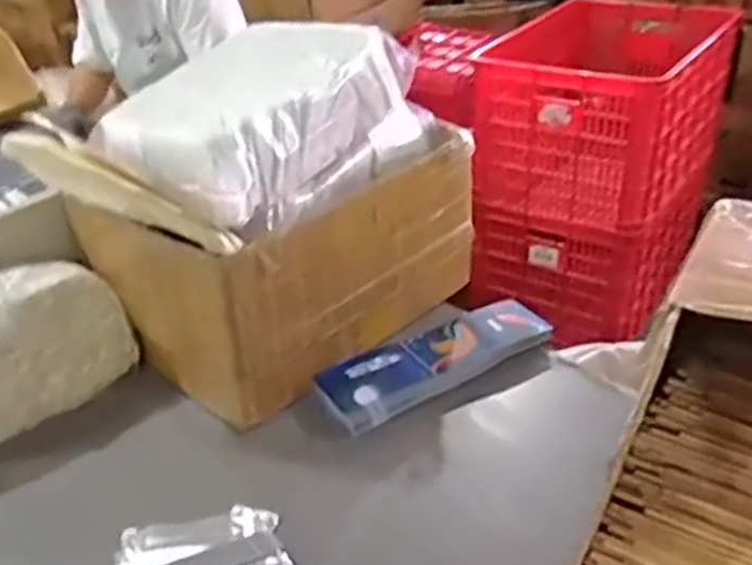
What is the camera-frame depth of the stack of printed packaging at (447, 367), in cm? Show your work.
Edge pixels: (330, 410), (533, 311)
Actual size across the line of sight ≈ 25.9 cm
Apparent size = √((533 - 330)² + (410 - 311)²) = 226 px
Focal length ≈ 790 px
Depth = focal length · actual size / apparent size = 790 · 25.9 / 226 = 90.5 cm
